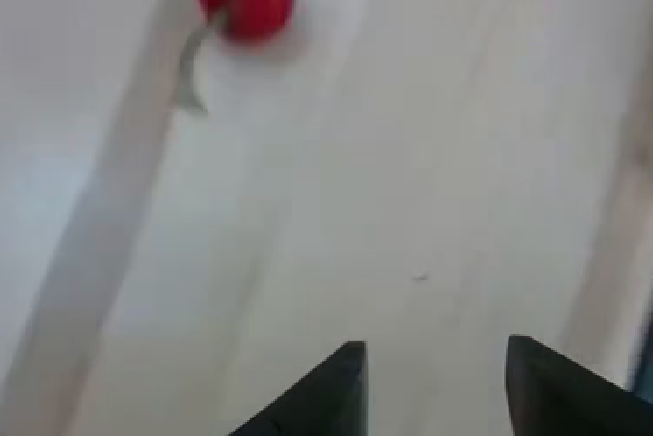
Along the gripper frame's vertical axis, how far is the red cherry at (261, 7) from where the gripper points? 6.6 centimetres up
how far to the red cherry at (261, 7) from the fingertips 8.6 centimetres
